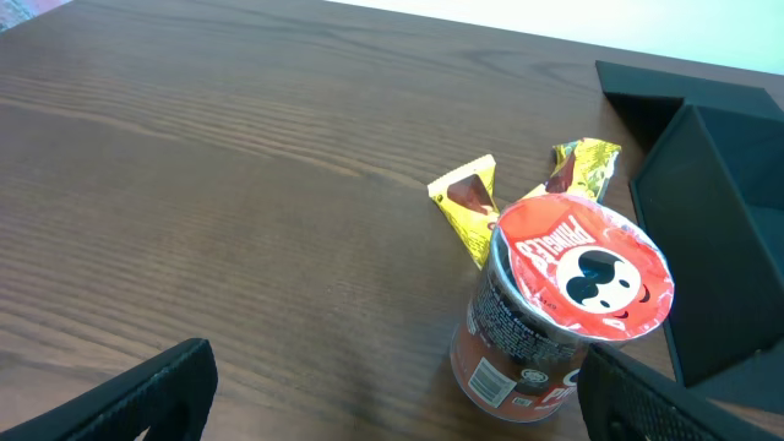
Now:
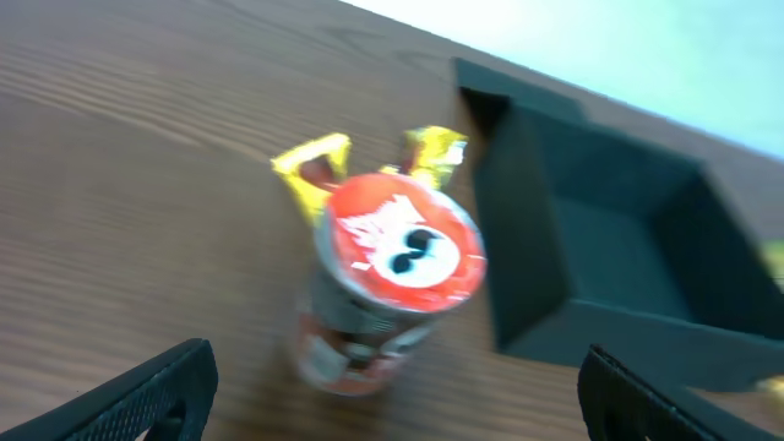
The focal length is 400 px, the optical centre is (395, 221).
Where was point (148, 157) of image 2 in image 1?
[319, 190]
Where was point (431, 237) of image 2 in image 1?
[609, 258]
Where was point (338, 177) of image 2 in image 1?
[488, 198]
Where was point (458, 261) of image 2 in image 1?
[640, 284]
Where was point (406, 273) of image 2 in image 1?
[586, 298]
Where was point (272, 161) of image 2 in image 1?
[427, 186]
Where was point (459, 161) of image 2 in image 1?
[611, 172]
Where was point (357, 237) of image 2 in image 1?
[532, 260]
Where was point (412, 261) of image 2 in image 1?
[592, 285]
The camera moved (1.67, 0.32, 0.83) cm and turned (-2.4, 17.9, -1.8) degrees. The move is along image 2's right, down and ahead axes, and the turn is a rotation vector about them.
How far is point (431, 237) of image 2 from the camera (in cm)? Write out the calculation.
Match in image 1: (609, 258)
Lens distortion: small
Corrected for the turn = (609, 258) rotated by (2.4, -17.9, 1.8) degrees = (466, 242)
Shift in x = 466 - 431 = 35 px
Pixels from centre = 466 - 395 = 71 px
Depth = (focal length · move right - pixels from centre · move ahead) / shift = (400 · 1.67 - 71 · 0.83) / 35 = (668 - 58.93) / 35 = 609.07 / 35 = 17.4 cm
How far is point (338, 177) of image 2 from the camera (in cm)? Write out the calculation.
Match in image 1: (488, 198)
Lens distortion: small
Corrected for the turn = (488, 198) rotated by (2.4, -17.9, 1.8) degrees = (362, 183)
Shift in x = 362 - 338 = 24 px
Pixels from centre = 362 - 395 = -33 px
Depth = (focal length · move right - pixels from centre · move ahead) / shift = (400 · 1.67 - (-33) · 0.83) / 24 = (668 - (-27.39)) / 24 = 695.39 / 24 = 29.0 cm
